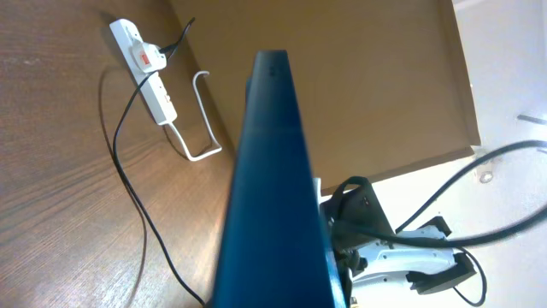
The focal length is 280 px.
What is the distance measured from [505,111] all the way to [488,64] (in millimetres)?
496

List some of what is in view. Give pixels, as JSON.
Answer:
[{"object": "black cable", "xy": [123, 175]}, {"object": "phone", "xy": [272, 171]}]

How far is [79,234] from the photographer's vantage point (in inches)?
12.29

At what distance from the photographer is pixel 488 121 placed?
8.730ft

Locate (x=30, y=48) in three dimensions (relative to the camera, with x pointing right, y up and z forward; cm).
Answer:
(-29.6, 12.9, 33.3)

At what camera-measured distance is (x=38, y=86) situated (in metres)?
0.326

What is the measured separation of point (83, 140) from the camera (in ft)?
1.188

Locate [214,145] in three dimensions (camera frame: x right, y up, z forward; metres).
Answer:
(-0.175, 0.026, 0.825)

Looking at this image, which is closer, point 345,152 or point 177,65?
point 177,65

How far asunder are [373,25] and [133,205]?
0.842 meters

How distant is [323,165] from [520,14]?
2686 millimetres

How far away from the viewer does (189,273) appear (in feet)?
1.588

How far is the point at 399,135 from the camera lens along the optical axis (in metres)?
0.952

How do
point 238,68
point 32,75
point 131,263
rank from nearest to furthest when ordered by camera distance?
point 32,75
point 131,263
point 238,68

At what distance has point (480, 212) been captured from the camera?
2.923 meters

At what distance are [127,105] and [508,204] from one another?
3.671 meters

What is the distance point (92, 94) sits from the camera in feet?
1.339

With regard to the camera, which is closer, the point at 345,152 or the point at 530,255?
the point at 345,152
